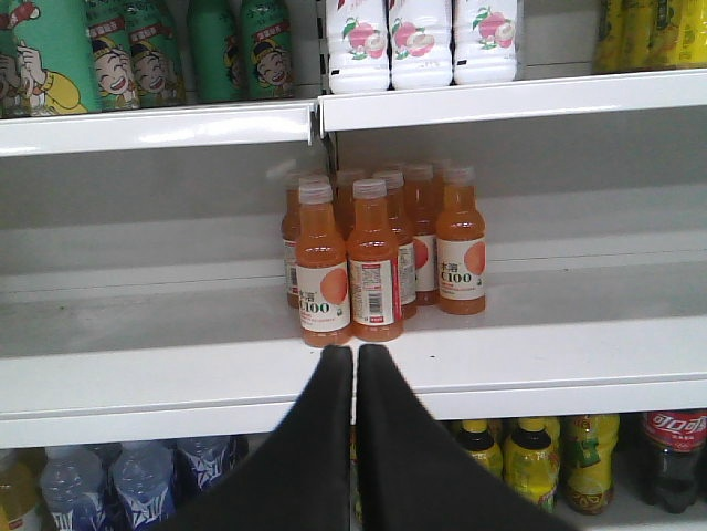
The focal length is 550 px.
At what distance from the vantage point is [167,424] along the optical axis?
0.57m

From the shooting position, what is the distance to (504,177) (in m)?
0.85

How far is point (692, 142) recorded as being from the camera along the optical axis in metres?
0.83

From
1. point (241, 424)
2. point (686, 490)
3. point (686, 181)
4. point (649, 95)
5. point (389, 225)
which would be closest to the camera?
point (649, 95)

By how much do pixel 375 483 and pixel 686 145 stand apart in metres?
0.92

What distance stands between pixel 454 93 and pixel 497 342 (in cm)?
32.1

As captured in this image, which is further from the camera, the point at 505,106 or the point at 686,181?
the point at 686,181

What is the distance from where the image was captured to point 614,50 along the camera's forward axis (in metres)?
0.73

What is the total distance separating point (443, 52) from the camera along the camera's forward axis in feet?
1.81

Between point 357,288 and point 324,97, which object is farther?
point 357,288

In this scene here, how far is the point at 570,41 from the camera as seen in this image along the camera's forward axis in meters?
0.79

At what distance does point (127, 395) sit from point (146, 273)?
328 millimetres

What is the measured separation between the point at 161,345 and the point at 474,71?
1.640 ft

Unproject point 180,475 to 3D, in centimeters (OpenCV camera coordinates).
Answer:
(-22.8, 30.4, 73.9)

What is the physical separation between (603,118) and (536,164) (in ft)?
0.38

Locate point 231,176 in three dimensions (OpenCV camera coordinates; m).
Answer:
(-0.184, -0.112, 0.848)

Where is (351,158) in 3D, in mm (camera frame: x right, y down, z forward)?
(2, -140, 852)

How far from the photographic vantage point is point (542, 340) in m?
0.65

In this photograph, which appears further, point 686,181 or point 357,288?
point 686,181

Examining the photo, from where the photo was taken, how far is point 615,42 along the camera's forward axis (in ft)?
2.39

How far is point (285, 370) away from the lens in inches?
24.66

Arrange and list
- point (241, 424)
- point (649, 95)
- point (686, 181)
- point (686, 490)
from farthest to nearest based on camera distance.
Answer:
point (686, 181)
point (686, 490)
point (241, 424)
point (649, 95)

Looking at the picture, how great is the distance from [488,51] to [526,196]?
0.36 metres
